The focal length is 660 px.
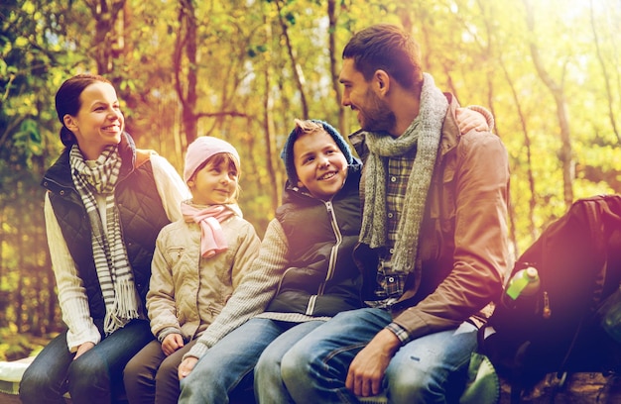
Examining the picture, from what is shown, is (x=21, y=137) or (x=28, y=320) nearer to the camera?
(x=21, y=137)

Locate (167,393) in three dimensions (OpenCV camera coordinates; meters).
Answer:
(-0.61, 0.82, 2.81)

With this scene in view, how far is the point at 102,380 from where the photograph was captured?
300 centimetres

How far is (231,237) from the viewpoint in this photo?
10.5 feet

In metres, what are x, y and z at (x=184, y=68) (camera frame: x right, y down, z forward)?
(-1.79, -1.89, 9.31)

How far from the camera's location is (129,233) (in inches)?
134

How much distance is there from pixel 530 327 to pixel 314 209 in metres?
1.11

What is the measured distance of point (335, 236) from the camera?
298 cm

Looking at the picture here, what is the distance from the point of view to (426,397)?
2287 millimetres

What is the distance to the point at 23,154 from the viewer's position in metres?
7.50

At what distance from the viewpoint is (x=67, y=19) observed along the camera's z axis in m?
7.36

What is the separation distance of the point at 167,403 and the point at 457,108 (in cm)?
177

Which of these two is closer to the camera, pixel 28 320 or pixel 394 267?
pixel 394 267

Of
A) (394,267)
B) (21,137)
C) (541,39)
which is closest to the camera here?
(394,267)

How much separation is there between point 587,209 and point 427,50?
7.48 metres

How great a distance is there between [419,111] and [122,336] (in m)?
1.78

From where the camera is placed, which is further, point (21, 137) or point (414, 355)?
point (21, 137)

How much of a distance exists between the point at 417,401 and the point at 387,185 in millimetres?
964

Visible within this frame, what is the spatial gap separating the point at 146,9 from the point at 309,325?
615 centimetres

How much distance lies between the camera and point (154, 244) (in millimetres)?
3436

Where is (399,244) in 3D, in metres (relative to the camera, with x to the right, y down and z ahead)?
(0.36, 0.17, 2.66)

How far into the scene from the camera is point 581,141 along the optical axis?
49.0ft

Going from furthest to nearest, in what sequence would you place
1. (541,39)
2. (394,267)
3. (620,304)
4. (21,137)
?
(541,39)
(21,137)
(394,267)
(620,304)
